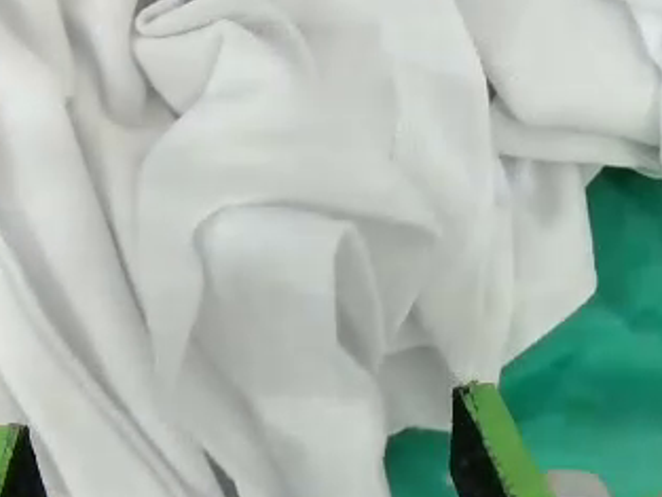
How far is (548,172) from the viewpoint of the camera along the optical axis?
0.178 metres

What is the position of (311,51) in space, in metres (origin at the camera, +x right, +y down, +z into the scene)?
(-0.004, -0.040, 0.152)

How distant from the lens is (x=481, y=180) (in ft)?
0.525

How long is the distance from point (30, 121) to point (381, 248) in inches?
3.07

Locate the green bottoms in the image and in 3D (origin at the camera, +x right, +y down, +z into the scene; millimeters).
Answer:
[639, 335], at (81, 24, 190)

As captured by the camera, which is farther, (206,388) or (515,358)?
(515,358)

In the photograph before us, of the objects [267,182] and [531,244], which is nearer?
[267,182]

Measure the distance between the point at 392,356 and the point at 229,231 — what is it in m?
0.049

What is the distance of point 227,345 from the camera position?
0.162m

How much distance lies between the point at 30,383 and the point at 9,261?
29 mm

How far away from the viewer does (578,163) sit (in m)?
0.177

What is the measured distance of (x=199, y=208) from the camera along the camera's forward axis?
15.2 centimetres

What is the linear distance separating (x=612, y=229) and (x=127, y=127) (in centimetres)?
12.3

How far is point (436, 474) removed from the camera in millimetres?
197

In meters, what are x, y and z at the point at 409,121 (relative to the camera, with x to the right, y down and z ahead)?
(0.016, -0.026, 0.155)

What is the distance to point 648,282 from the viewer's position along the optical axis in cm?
18.9

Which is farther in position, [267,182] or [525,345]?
[525,345]

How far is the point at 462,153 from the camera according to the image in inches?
6.23
